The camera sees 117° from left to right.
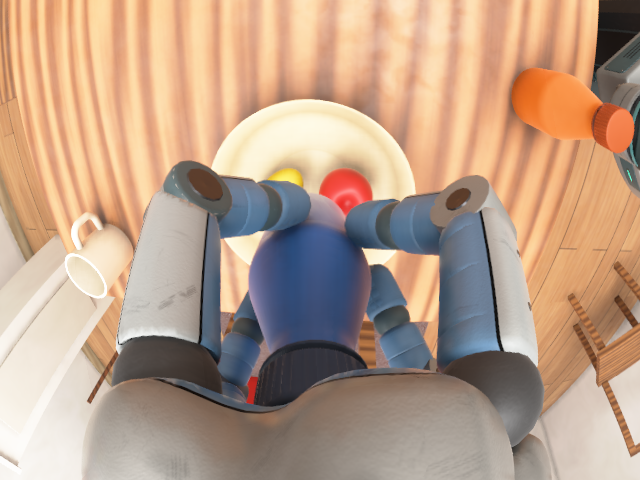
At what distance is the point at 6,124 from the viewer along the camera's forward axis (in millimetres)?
1017

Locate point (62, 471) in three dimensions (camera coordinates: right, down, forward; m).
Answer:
(-2.083, 1.873, 1.393)

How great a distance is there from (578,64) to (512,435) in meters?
0.399

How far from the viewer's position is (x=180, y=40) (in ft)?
0.854

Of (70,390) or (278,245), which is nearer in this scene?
(278,245)

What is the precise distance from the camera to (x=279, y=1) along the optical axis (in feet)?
0.781

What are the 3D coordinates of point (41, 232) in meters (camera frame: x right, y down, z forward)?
(-1.754, -0.047, 1.414)

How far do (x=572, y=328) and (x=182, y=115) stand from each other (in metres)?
2.312

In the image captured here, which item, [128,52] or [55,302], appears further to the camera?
[55,302]

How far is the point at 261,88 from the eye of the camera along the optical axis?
29.0 centimetres

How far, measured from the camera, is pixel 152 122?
313 millimetres

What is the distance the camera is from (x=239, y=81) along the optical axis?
286mm

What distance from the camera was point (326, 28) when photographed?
9.92 inches

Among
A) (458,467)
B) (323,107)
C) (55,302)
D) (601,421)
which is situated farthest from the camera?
(601,421)

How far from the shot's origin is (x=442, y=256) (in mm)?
76

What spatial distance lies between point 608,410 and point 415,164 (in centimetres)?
279.3

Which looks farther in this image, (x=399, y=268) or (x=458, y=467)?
(x=399, y=268)

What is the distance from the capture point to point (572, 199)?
107.0 cm

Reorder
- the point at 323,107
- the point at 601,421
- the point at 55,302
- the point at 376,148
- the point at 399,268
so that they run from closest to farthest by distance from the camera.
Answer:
the point at 323,107 < the point at 376,148 < the point at 399,268 < the point at 55,302 < the point at 601,421

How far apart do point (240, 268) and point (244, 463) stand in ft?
1.329

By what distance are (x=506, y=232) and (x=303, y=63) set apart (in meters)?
0.275

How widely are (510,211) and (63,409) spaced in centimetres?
297.1

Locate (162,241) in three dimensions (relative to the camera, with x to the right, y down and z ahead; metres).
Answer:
(-0.035, 0.000, 0.064)
